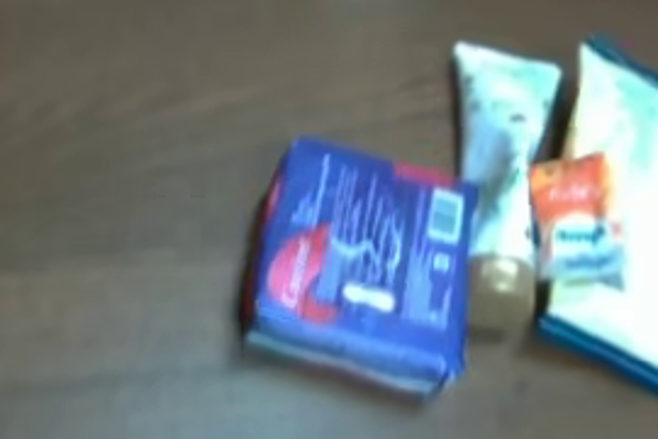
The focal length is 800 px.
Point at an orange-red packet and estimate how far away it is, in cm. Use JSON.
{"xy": [581, 254], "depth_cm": 45.5}
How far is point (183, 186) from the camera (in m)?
0.515
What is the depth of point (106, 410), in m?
0.455
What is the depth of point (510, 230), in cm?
46.8
